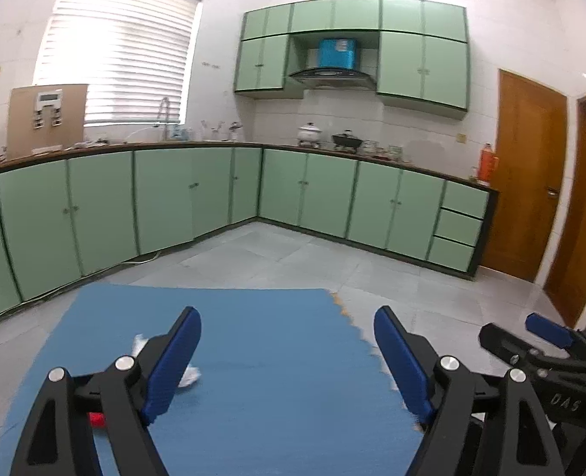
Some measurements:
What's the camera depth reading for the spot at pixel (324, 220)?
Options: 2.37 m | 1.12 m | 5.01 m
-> 2.37 m
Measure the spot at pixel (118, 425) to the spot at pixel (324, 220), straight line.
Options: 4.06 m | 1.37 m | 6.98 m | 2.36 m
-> 2.36 m
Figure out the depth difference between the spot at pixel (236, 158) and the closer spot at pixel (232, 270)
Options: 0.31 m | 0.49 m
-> 0.49 m
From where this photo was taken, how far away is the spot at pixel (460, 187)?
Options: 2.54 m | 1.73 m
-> 1.73 m
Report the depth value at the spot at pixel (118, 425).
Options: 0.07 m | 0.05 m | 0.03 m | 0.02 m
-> 0.05 m
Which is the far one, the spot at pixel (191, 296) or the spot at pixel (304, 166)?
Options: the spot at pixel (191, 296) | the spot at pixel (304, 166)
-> the spot at pixel (304, 166)
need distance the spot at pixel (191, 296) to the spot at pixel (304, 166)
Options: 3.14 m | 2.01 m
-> 2.01 m
